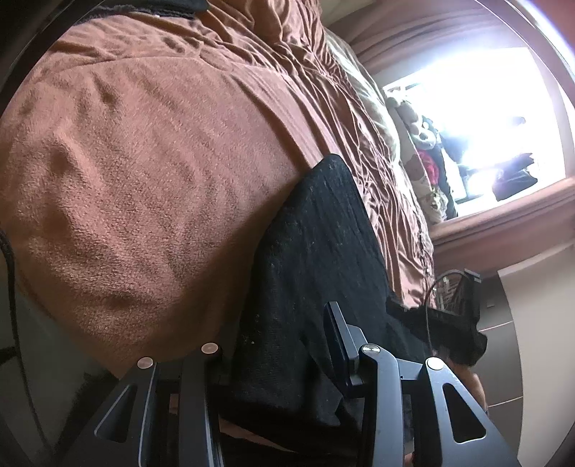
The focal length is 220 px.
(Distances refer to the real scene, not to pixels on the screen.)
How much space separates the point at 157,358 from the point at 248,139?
0.201 metres

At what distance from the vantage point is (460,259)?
61.06 inches

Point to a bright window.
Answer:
(478, 119)

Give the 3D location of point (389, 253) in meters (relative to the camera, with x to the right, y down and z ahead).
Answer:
(0.229, 0.009, 0.468)

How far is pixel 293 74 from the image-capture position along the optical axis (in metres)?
0.383

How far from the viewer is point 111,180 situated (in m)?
0.088

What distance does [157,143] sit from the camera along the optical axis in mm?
118

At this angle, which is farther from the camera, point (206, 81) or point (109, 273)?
point (206, 81)

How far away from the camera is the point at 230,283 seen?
5.49 inches

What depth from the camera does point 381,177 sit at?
0.588 meters

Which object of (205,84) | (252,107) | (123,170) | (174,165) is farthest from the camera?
(252,107)

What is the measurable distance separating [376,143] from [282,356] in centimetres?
91.8

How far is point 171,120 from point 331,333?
17.9 centimetres

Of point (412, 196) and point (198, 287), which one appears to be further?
point (412, 196)

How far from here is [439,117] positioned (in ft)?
5.336

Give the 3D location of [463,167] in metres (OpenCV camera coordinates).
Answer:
(1.790, -0.832, 1.617)

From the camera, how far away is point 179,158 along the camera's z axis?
5.14 inches

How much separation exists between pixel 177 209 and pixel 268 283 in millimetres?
71
